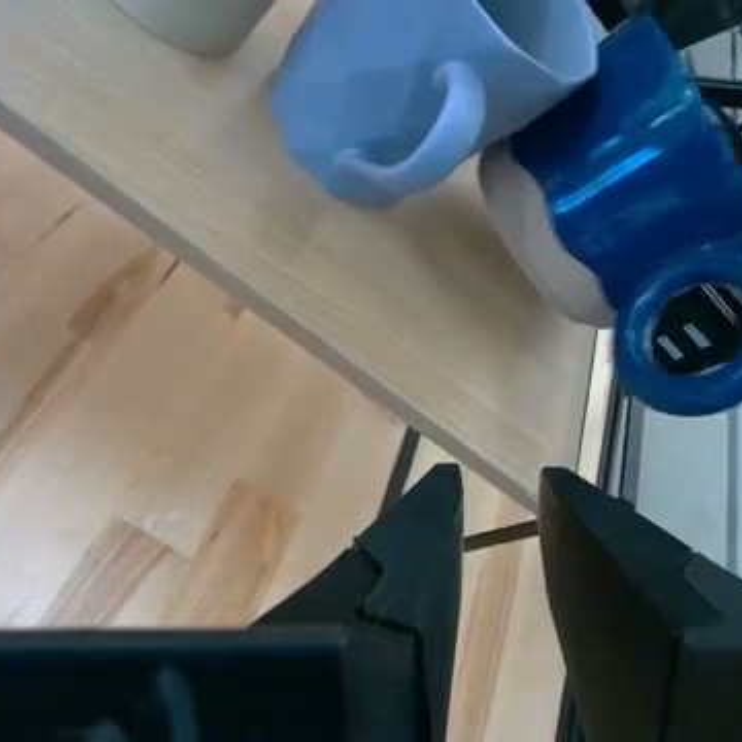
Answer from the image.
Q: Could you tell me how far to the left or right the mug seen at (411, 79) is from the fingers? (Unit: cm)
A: left by 2.1
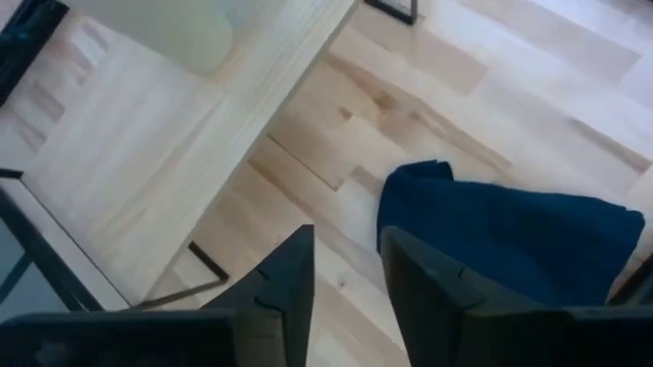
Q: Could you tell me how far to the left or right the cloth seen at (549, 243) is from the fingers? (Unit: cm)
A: right by 20.6
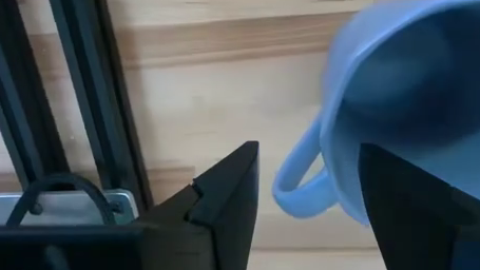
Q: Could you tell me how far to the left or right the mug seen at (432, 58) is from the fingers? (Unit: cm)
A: right by 7.2
